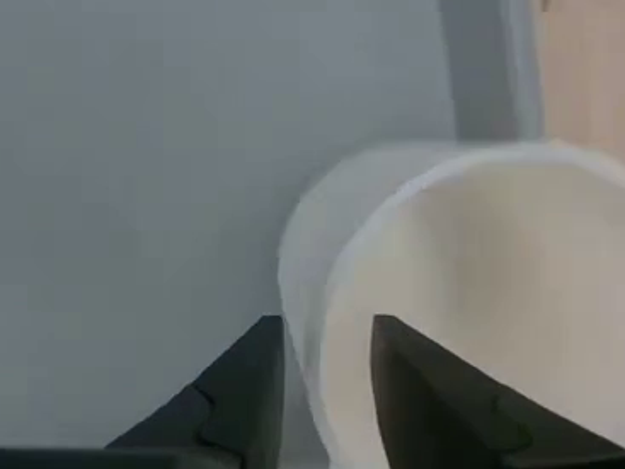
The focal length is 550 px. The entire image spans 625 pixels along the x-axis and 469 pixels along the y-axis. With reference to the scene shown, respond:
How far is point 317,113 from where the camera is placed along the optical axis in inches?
7.81

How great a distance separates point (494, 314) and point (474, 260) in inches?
0.77

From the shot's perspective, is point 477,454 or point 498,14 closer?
point 477,454

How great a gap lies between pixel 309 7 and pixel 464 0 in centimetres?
5.6

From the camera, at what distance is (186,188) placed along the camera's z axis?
0.640 feet

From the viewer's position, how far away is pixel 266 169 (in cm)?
19.9

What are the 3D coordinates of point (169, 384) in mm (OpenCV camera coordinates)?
(-55, 57, 207)

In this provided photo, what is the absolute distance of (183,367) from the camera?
207 millimetres

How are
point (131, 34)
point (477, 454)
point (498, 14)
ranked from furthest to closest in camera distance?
point (498, 14)
point (131, 34)
point (477, 454)

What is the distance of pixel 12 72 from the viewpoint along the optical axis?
17.7 centimetres

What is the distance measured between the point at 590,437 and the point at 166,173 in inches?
6.29

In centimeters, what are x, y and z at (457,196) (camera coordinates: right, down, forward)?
(4.8, -1.3, 19.0)

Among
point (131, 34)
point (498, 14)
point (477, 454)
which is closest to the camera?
point (477, 454)

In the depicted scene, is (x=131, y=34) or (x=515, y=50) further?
(x=515, y=50)

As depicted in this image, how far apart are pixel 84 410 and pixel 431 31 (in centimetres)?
19.0

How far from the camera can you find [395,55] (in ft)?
0.66

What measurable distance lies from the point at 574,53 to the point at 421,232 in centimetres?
8.9

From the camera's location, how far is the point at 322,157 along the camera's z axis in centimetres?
20.2

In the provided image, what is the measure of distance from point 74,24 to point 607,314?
18.5 cm

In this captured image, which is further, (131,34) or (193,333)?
(193,333)

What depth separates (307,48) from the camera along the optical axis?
19.4 cm

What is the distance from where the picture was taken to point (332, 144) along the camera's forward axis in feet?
0.66

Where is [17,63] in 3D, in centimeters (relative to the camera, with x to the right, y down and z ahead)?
(-9.9, -5.7, 17.7)
